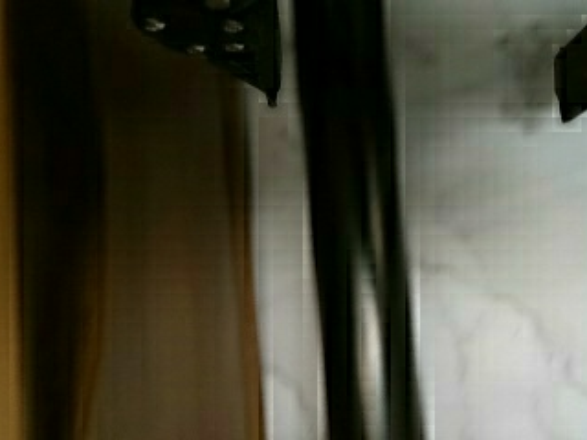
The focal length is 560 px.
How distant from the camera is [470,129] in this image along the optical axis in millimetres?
197

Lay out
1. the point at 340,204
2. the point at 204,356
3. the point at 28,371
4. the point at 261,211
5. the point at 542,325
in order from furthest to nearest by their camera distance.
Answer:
1. the point at 261,211
2. the point at 542,325
3. the point at 204,356
4. the point at 340,204
5. the point at 28,371

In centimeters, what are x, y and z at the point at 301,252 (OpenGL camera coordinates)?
(0.3, -1.2, -20.9)

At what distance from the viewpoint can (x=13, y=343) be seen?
9.3cm

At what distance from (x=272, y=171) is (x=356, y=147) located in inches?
3.67

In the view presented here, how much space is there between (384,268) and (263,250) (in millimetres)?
96

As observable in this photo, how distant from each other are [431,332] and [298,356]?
0.05m

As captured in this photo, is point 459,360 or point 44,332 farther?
point 459,360

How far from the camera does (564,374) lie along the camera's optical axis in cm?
18.7

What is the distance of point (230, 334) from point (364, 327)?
76mm

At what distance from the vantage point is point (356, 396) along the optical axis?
4.67 inches

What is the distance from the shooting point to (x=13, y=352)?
3.65 inches

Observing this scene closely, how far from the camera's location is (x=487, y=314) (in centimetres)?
19.3

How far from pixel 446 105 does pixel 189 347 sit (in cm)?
12.0

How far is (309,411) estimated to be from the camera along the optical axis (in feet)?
0.67

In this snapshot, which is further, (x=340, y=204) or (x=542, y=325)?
(x=542, y=325)

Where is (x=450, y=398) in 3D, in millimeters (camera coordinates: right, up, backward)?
(54, -62, -195)

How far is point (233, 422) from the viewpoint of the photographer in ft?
0.59

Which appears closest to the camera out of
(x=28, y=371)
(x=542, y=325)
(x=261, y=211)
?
(x=28, y=371)

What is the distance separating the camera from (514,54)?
0.19m

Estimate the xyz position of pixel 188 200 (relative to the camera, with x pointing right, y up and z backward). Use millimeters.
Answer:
(-30, 6, -162)

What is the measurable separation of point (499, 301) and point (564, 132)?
0.06 metres

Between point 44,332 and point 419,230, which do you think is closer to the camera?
point 44,332
